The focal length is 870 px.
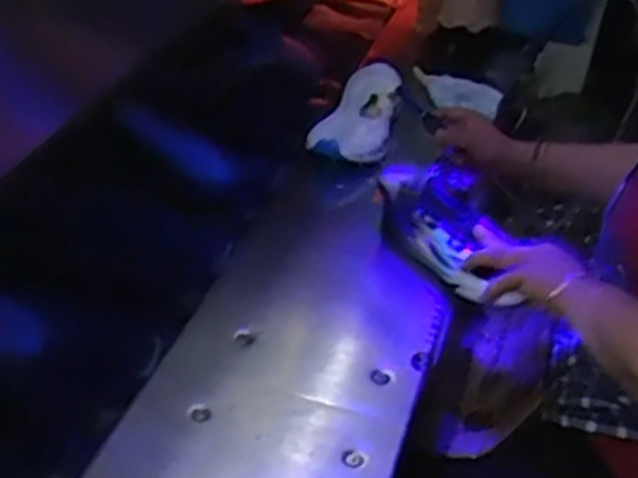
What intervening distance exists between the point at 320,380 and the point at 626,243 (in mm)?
333

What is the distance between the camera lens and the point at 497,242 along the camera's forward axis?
910 millimetres

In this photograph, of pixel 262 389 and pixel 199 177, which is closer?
pixel 262 389

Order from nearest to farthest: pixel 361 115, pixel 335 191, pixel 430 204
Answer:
pixel 430 204, pixel 335 191, pixel 361 115

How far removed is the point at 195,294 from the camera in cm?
95.3

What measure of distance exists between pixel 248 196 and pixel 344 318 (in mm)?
349

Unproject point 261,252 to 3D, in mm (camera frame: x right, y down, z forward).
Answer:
(-70, 16, 1051)

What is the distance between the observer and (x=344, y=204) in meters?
1.12

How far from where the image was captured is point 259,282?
0.97 metres

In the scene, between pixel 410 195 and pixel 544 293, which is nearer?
pixel 544 293

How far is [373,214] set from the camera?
3.550ft

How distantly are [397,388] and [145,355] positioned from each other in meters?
0.26

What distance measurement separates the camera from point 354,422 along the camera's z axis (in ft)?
2.62

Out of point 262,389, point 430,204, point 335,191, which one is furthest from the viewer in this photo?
point 335,191

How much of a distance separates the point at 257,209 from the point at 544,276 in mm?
458

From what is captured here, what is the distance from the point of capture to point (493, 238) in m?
0.91

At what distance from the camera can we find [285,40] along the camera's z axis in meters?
1.55

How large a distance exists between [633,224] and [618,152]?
0.917 ft

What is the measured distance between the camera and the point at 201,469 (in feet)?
2.45

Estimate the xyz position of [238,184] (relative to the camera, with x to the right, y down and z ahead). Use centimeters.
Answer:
(-11.4, -7.7, 123.7)

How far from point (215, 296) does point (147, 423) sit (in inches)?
7.86

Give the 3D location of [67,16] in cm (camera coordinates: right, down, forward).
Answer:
(-35.3, -31.2, 122.6)

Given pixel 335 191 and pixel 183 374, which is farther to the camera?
pixel 335 191
